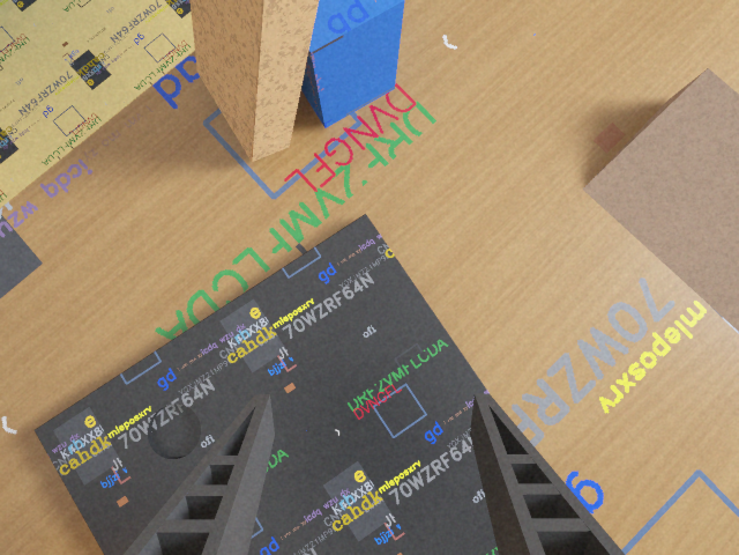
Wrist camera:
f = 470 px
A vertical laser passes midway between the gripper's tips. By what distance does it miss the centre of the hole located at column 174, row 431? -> About 98 millimetres
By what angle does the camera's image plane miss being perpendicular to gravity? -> About 8°
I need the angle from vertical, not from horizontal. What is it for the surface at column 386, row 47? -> About 0°
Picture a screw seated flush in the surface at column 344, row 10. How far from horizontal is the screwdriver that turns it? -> About 90°
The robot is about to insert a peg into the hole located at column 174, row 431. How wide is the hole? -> About 26 millimetres
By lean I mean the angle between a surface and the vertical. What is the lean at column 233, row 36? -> About 18°
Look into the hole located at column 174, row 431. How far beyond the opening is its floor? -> About 4 millimetres
